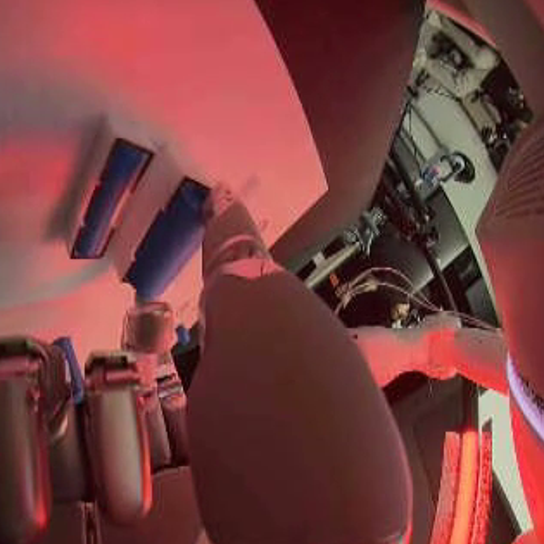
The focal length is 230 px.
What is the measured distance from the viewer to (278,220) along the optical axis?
10.57 inches

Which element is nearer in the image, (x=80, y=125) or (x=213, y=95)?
(x=80, y=125)

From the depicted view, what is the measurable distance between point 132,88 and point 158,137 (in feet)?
0.08

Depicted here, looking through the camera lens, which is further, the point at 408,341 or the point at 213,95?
the point at 408,341

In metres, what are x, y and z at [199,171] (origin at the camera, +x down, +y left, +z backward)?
(-0.047, 0.039, -0.127)

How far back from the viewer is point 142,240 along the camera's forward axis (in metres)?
0.11

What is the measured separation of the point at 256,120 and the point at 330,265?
1620mm

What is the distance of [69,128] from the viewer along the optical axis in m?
0.06

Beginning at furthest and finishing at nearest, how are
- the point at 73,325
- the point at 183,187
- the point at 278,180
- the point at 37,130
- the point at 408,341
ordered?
the point at 408,341
the point at 278,180
the point at 73,325
the point at 183,187
the point at 37,130

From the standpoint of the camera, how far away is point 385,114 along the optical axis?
24.7cm

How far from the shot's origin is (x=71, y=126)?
5.8 cm

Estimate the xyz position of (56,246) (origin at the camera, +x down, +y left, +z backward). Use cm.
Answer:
(-1.6, 10.3, -8.2)

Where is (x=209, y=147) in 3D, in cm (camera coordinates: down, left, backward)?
(-5.6, 3.1, -12.0)

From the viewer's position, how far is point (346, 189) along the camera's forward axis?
0.37m

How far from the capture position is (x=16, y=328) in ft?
0.27

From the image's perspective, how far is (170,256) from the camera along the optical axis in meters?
0.11

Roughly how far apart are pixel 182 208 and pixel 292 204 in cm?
17.8

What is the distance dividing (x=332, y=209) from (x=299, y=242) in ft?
0.25

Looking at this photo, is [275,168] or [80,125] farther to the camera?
[275,168]

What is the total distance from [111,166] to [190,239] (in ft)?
0.16

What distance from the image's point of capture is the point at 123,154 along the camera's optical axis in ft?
0.24

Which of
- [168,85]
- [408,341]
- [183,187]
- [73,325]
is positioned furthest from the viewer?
[408,341]
